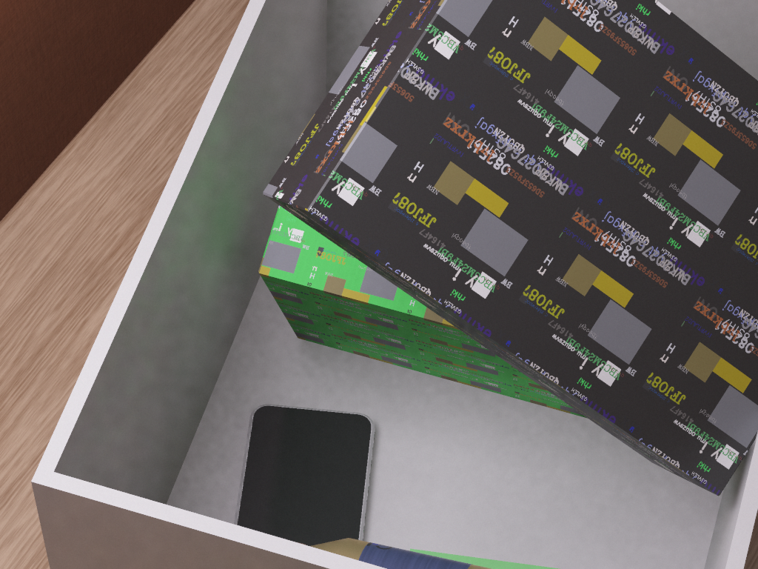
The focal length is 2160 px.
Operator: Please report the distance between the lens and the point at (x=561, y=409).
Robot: 1.199m
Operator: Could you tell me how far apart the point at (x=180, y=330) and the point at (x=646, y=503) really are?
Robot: 0.276m
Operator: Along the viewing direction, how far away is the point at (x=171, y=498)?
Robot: 1.167m
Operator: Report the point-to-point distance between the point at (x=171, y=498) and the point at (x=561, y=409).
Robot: 0.220m
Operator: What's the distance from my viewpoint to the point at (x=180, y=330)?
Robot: 1.091m
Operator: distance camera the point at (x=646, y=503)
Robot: 1.174m
